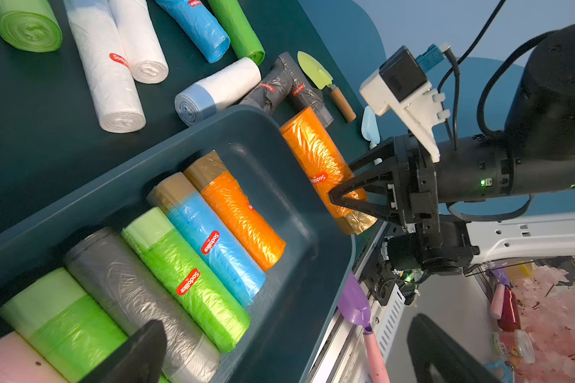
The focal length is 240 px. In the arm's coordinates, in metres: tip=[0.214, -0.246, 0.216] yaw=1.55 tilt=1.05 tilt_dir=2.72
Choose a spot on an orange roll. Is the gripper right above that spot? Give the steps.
Orange roll: at (207, 173)
Where the gripper would land: (181, 314)
Gap right in the image ~ 0.001 m
Gap up in the image ~ 0.130 m
Image right, in the arm's axes = (cos(yaw), sin(yaw)) = (cos(1.55), sin(1.55)) = (0.021, 1.000)
Image up, in the arm's axes = (-sin(yaw), cos(yaw)) = (-1.000, 0.021)
Move = gap right * image right + gap up * image up = 0.001 * (0.021, 1.000) + 0.130 * (-1.000, 0.021) = (-0.130, 0.004) m
New position = tip + move = (0.214, -0.246) + (-0.130, 0.004) = (0.084, -0.242) m
Length of the move = sqrt((-0.130)**2 + 0.004**2) = 0.130 m
Lined up (within 0.02 m)? 0.130 >= 0.02, so no
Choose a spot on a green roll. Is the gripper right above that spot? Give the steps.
Green roll: at (152, 235)
Where the gripper would land: (181, 314)
Gap right in the image ~ -0.038 m
Gap up in the image ~ 0.058 m
Image right, in the arm's axes = (cos(yaw), sin(yaw)) = (cos(1.55), sin(1.55)) = (0.021, 1.000)
Image up, in the arm's axes = (-sin(yaw), cos(yaw)) = (-1.000, 0.021)
Move = gap right * image right + gap up * image up = -0.038 * (0.021, 1.000) + 0.058 * (-1.000, 0.021) = (-0.059, -0.037) m
New position = tip + move = (0.214, -0.246) + (-0.059, -0.037) = (0.155, -0.283) m
Length of the move = sqrt((-0.059)**2 + (-0.037)**2) = 0.070 m
Lined up (within 0.02 m)? 0.070 >= 0.02, so no
